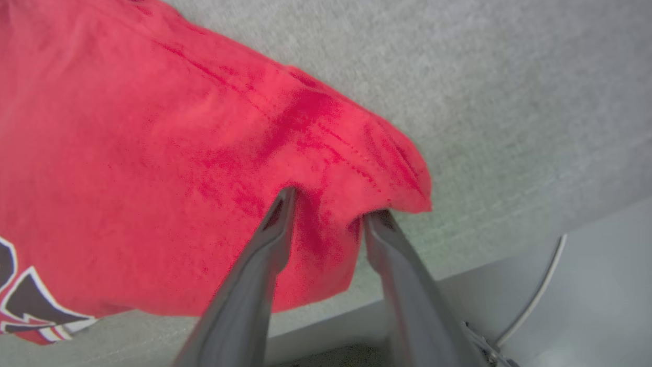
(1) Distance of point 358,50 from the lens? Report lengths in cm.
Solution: 10.3 cm.
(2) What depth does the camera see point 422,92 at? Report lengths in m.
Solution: 0.101 m.
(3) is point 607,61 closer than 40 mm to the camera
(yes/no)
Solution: No.
